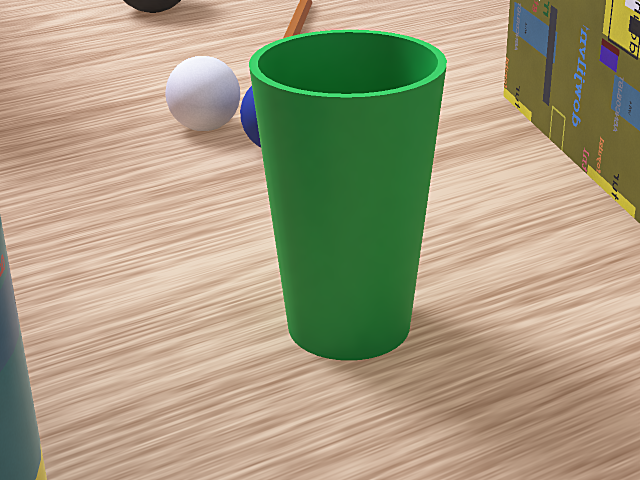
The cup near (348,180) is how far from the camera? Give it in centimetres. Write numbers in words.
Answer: thirty-six centimetres
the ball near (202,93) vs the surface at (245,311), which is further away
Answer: the ball near (202,93)
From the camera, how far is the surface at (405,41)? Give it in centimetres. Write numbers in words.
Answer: forty centimetres
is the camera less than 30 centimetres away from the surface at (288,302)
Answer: nope
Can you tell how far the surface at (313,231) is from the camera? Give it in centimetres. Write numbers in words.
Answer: thirty-eight centimetres
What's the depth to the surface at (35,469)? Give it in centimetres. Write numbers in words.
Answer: thirty-one centimetres
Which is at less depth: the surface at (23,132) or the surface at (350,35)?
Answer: the surface at (350,35)
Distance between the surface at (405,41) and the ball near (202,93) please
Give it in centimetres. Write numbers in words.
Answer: twenty centimetres
